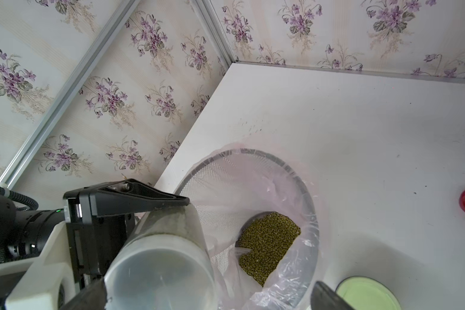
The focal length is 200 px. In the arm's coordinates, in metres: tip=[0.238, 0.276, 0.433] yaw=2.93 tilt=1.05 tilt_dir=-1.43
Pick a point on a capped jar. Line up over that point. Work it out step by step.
Capped jar: pixel (162, 279)
Spot straight below the gripper: (282, 294)
Offset right in the image: about -0.027 m
Offset up in the image: about 0.006 m
Image right, in the arm's axes = (cos(yaw), sin(yaw)) = (cos(2.93), sin(2.93)) = (-0.978, 0.210)
Image up, in the arm's axes = (-sin(yaw), cos(yaw)) = (-0.210, -0.978)
Move = offset right * image right + offset up * image up = -0.027 * (-0.978, 0.210) + 0.006 * (-0.210, -0.978) = (0.025, -0.012) m
Target = tip + move = (0.238, 0.276) + (0.025, -0.012) = (0.263, 0.264) m
Distance to move = sqrt(0.025^2 + (-0.012)^2) = 0.028 m
Lined up before the move (within 0.02 m)? 0.028 >= 0.02, so no
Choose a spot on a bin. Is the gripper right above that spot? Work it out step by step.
Bin: pixel (243, 151)
Spot straight below the gripper: (282, 294)
Offset right in the image: about -0.026 m
Offset up in the image: about 0.175 m
Image right, in the arm's axes = (cos(yaw), sin(yaw)) = (cos(2.93), sin(2.93)) = (-0.978, 0.210)
Image up, in the arm's axes = (-sin(yaw), cos(yaw)) = (-0.210, -0.978)
Move = offset right * image right + offset up * image up = -0.026 * (-0.978, 0.210) + 0.175 * (-0.210, -0.978) = (-0.011, -0.177) m
Target = tip + move = (0.238, 0.276) + (-0.011, -0.177) = (0.227, 0.099) m
Distance to move = sqrt((-0.011)^2 + (-0.177)^2) = 0.177 m
Lined up (within 0.02 m)? 0.177 >= 0.02, so no
